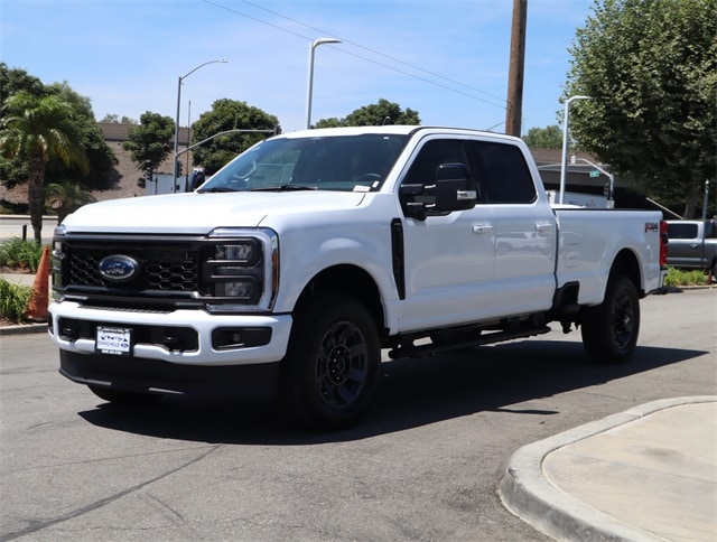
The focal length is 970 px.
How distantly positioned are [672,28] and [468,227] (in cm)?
2926

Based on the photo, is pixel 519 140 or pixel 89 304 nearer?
pixel 89 304

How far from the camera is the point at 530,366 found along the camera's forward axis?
10.3 meters

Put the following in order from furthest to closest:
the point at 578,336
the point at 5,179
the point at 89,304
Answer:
the point at 5,179 → the point at 578,336 → the point at 89,304

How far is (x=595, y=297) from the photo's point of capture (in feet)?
31.7

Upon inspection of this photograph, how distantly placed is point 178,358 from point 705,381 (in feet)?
19.2

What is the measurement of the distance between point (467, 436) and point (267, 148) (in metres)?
3.13

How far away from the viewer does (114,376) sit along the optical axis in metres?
6.44

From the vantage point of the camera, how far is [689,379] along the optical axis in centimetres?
977

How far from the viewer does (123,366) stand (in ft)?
20.9

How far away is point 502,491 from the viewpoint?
5445mm

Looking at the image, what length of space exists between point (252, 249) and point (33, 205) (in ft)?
67.9

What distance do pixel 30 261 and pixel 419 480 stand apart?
15.6 meters

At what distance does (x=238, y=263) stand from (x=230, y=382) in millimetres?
755

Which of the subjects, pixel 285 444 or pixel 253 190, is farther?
pixel 253 190

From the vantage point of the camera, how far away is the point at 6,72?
7381 centimetres

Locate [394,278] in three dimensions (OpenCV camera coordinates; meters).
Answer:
(0.26, 0.05, 7.07)

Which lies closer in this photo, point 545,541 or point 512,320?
point 545,541

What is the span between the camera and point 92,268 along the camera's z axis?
6613mm

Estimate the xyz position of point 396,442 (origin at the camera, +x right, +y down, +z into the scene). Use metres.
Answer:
(0.25, 1.14, 6.46)

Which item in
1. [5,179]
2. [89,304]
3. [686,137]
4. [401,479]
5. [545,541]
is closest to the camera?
[545,541]

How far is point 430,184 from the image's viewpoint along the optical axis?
7.79 meters

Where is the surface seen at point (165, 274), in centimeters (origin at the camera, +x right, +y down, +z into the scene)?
(-124, 3, 626)
